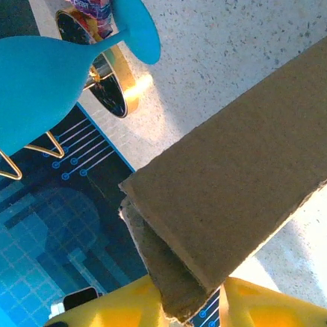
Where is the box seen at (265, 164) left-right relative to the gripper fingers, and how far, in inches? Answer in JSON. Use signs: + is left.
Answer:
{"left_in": -0.8}
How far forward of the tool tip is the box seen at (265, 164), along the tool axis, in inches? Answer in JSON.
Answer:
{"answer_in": 0.5}
